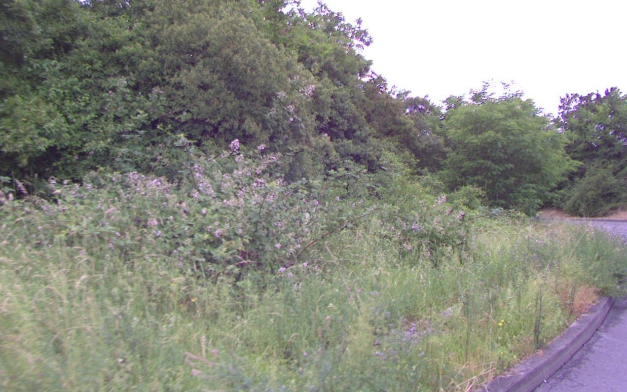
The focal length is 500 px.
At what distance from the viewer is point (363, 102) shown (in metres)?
19.3

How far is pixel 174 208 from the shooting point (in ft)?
19.3

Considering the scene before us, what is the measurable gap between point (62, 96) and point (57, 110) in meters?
0.37

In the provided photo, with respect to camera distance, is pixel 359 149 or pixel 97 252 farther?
pixel 359 149

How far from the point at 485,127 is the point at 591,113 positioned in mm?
33014

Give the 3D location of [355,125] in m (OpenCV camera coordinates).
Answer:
(1.39, -2.36, 17.85)

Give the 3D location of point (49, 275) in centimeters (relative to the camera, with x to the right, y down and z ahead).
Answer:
(-256, 75, 459)

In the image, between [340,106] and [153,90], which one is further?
[340,106]

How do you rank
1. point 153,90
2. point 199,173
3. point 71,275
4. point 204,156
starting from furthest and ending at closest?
point 153,90 → point 204,156 → point 199,173 → point 71,275

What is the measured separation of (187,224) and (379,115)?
14334 mm

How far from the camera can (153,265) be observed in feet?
16.2

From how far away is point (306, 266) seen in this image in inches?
292

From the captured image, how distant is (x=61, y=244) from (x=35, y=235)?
0.79 metres

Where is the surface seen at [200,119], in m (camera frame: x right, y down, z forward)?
(-2.05, -1.34, 8.91)

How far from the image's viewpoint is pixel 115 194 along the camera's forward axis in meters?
7.16

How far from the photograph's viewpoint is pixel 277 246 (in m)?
6.06

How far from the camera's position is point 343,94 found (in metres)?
17.8

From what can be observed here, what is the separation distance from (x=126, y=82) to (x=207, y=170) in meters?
2.60

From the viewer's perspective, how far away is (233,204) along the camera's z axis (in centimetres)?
611

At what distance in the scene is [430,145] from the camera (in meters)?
20.3

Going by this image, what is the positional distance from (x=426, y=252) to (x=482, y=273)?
105 centimetres

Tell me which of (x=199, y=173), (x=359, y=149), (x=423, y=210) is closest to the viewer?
(x=199, y=173)

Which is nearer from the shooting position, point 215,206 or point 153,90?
point 215,206
